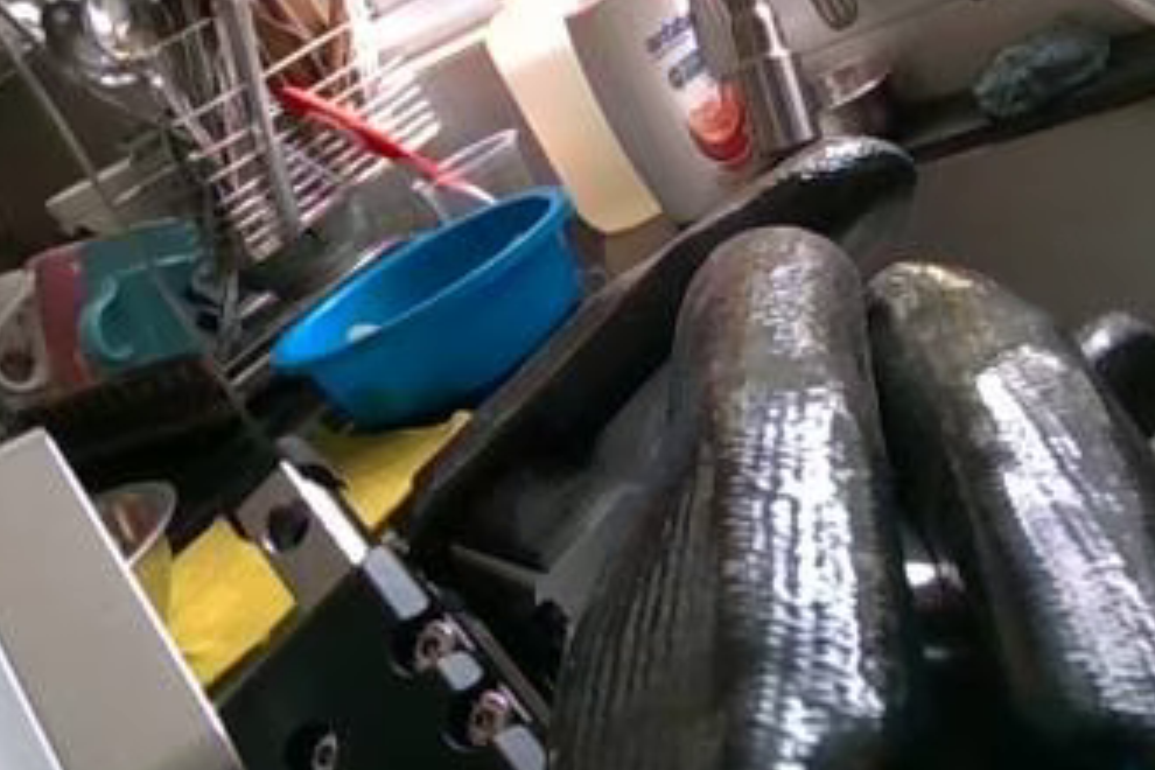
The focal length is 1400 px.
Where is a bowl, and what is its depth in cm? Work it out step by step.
Pixel: (432, 327)
Opposite edges: (329, 397), (565, 240)
Size in pixels = √((565 - 329)² + (397 - 240)²) = 283 px
Physical size ≈ 13.3 cm
Distance = focal length × physical size / size in pixels = 1400 × 13.3 / 283 = 65.8 cm
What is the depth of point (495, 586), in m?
0.16
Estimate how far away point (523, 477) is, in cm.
16.4
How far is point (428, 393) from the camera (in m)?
0.65
